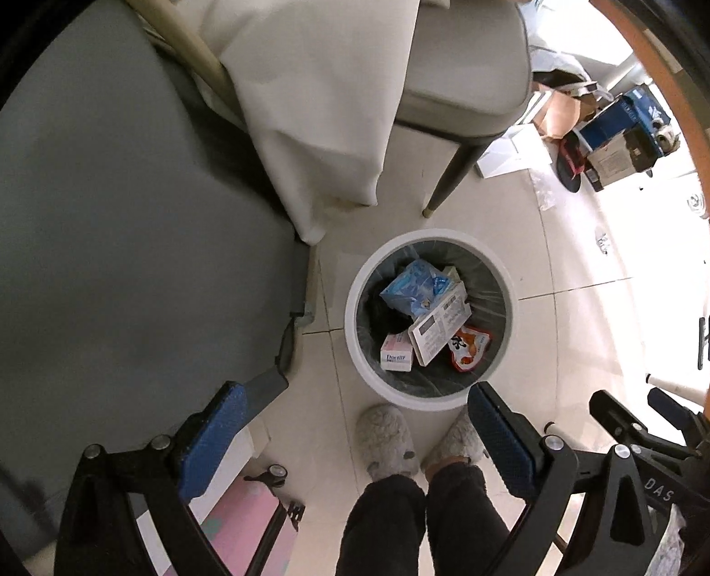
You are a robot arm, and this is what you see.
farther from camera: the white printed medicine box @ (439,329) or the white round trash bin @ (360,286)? the white printed medicine box
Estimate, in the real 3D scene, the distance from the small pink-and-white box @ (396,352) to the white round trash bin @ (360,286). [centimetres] about 11.2 centimeters
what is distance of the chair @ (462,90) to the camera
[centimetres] about 19.1 centimeters
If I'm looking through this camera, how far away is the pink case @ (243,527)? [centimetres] about 36.8 centimeters
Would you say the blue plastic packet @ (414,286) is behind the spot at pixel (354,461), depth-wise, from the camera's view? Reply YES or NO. NO
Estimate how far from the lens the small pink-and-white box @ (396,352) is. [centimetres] about 39.0 centimeters
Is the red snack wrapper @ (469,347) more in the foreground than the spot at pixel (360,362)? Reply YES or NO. NO
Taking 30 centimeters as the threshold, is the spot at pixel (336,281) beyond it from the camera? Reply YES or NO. YES
